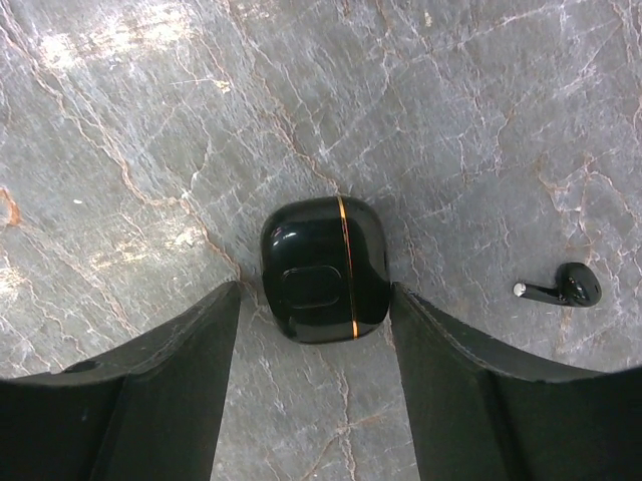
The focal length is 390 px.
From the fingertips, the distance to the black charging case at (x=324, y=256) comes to 27 millimeters.
